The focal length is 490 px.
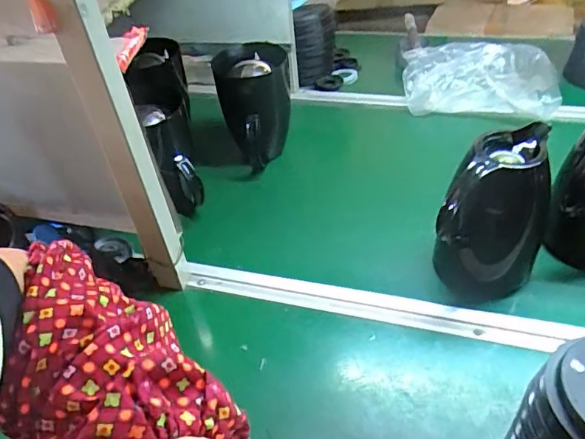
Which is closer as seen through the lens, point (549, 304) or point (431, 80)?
point (549, 304)

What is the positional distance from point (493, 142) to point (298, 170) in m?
0.49

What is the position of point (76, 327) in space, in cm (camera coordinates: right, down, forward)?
(-12.9, 6.4, 29.2)

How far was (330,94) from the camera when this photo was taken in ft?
3.59

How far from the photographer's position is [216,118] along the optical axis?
3.671 feet

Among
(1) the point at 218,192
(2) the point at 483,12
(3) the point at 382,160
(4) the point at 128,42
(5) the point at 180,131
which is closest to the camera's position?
(4) the point at 128,42

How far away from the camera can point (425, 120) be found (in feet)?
3.35

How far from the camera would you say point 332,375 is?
58.7 centimetres

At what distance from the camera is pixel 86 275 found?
1.096ft

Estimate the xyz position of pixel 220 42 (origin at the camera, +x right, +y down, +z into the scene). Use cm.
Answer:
(-15.3, -37.5, 106.3)

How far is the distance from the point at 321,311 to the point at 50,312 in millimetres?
429

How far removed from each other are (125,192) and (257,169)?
1.104 feet

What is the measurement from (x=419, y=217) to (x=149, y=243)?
603mm

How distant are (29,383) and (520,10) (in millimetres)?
1801

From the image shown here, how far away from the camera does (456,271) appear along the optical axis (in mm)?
694

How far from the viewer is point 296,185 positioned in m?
1.02

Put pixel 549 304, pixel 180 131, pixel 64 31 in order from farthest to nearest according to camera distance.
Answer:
pixel 180 131 → pixel 549 304 → pixel 64 31

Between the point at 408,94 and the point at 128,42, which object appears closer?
the point at 128,42

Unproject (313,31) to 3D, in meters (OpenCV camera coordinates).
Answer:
(0.046, -0.414, 1.106)

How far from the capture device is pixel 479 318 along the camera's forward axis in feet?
2.08

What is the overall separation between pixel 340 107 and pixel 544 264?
1.808ft

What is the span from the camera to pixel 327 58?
1167 mm

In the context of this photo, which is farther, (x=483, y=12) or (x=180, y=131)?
(x=483, y=12)
